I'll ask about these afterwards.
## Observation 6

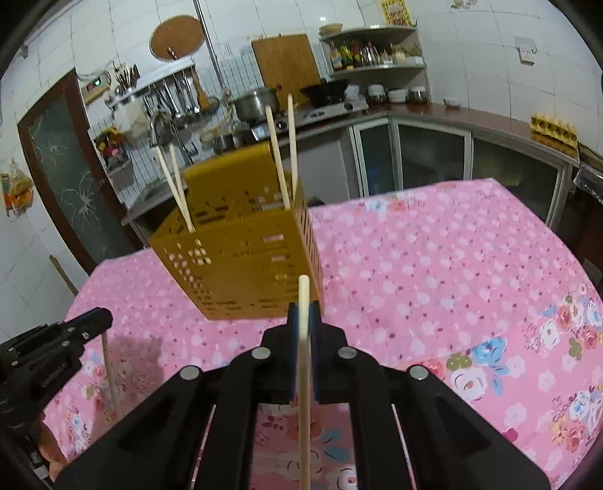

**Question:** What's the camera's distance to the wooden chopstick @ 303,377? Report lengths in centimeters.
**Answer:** The depth is 9.9 centimeters.

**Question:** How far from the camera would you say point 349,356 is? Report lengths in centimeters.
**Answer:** About 7.8 centimeters from the camera.

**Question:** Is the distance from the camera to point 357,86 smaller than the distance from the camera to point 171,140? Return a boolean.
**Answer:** false

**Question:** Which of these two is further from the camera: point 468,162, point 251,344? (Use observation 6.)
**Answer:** The more distant is point 468,162.

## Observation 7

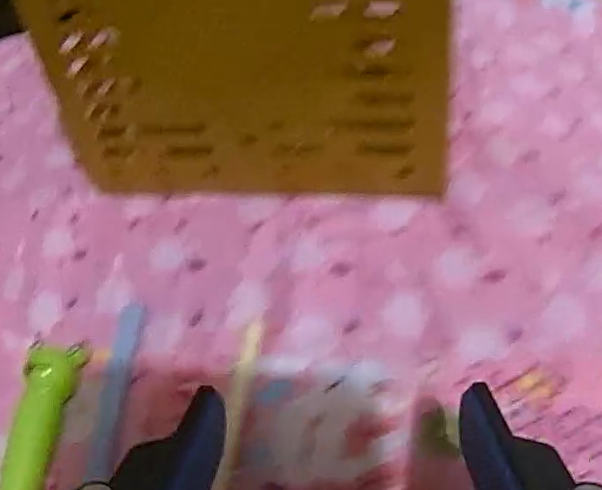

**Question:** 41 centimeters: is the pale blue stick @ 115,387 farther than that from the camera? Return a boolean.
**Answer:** false

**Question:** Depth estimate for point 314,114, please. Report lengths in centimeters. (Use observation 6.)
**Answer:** Roughly 105.7 centimeters from the viewpoint.

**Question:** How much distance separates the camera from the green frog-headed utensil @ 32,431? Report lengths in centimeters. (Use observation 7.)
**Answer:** 14.7 centimeters, roughly.

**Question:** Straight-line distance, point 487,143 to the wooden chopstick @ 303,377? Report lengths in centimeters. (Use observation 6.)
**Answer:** They're about 116.5 centimeters apart.

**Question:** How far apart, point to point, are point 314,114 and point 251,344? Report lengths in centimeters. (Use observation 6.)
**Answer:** Approximately 115.2 centimeters.

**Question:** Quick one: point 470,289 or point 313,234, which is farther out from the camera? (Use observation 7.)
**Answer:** Point 313,234.

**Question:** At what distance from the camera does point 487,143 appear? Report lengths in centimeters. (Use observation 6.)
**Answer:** 71.5 centimeters or so.

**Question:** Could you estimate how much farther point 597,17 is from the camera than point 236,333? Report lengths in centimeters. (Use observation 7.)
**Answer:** My estimate is 12.0 centimeters.

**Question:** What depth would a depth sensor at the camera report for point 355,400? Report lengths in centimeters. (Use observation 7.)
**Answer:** 15.2 centimeters from the camera.

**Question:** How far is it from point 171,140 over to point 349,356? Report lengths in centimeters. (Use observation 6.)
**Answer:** Estimated: 157.7 centimeters.

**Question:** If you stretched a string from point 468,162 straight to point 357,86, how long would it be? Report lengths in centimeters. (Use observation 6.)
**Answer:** Close to 108.6 centimeters.

